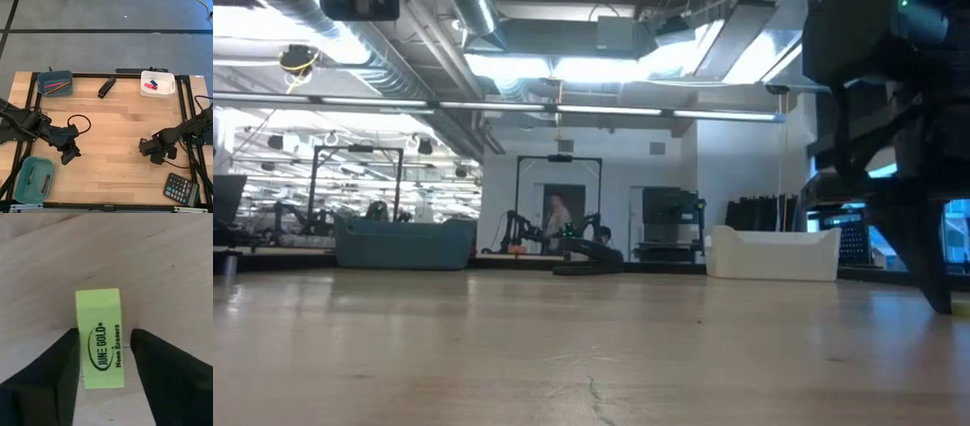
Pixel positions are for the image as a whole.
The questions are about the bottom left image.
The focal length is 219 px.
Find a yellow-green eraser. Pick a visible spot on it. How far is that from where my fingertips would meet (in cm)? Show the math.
Where the fingertips would meet: at (105, 340), depth ~ 10.9 cm
Yellow-green eraser: at (99, 347), depth ~ 9.4 cm
Forward = object depth - fingertip depth = 9.4 - 10.9 = -1.5 cm
Right of the fingertips ~ -0.4 cm
Down from the fingertips ~ 0.0 cm
Total distance = sqrt(forward**2 + right**2 + down**2) = sqrt((-1.5)**2 + (-0.4)**2 + 0.0**2) = 1.6 cm
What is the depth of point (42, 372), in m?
0.066
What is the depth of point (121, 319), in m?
0.091
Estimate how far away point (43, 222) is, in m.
0.084
